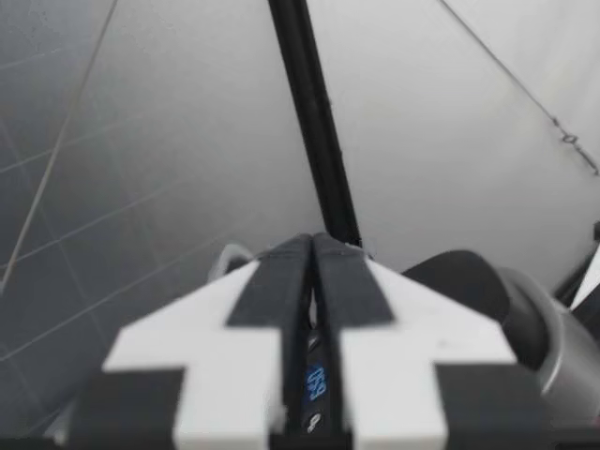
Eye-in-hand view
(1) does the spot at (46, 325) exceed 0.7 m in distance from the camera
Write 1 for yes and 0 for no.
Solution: 0
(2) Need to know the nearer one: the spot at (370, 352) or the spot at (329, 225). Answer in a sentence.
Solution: Of the spot at (329, 225) and the spot at (370, 352), the one nearer the lens is the spot at (370, 352).
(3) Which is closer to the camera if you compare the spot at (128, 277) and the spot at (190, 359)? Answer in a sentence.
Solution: The spot at (128, 277) and the spot at (190, 359) differ in depth, and the closer of them is the spot at (190, 359).
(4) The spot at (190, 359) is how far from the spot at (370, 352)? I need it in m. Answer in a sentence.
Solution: Going straight from the spot at (370, 352) to the spot at (190, 359) covers 0.019 m.
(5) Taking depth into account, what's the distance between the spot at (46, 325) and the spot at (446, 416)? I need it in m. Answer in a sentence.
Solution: The spot at (46, 325) and the spot at (446, 416) sit about 0.342 m from each other.
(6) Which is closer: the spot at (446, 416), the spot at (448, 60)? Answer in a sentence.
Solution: Of the spot at (446, 416) and the spot at (448, 60), the shallower in depth is the spot at (446, 416).
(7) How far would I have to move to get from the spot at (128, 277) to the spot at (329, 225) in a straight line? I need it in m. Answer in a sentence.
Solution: A straight line from the spot at (128, 277) to the spot at (329, 225) would be 0.167 m long.
